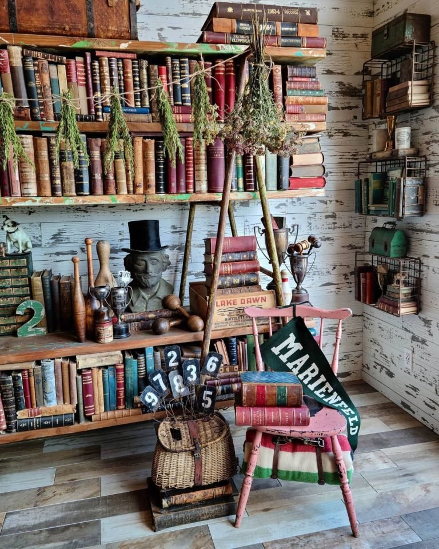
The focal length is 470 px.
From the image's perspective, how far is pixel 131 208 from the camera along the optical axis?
2627mm

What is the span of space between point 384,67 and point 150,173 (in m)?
1.58

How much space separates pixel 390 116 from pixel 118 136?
157cm

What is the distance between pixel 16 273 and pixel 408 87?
2111mm

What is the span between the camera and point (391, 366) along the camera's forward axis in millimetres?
2881

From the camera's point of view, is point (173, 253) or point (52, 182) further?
point (173, 253)

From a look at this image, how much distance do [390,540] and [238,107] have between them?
5.72ft

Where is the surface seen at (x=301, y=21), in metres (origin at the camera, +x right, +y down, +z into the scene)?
(0.39, -1.21, 2.23)

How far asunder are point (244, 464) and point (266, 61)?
169 centimetres

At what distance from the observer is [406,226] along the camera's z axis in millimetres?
2650

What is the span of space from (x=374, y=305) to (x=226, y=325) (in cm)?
96

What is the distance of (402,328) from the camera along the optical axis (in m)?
2.75

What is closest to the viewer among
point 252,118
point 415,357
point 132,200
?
point 252,118

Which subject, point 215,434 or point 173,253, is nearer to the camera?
point 215,434

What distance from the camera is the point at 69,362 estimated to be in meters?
2.14

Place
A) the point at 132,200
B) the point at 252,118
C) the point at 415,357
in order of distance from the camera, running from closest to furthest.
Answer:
the point at 252,118
the point at 132,200
the point at 415,357

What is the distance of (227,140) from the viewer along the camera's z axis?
6.11 ft

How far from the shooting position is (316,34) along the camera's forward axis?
2256 millimetres

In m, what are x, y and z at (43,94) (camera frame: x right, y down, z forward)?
(-0.76, -0.78, 2.02)

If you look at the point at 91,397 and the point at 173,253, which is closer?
the point at 91,397

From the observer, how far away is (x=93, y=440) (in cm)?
250

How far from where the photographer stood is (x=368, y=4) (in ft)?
9.17

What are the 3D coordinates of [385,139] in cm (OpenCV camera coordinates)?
(92, -75, 258)
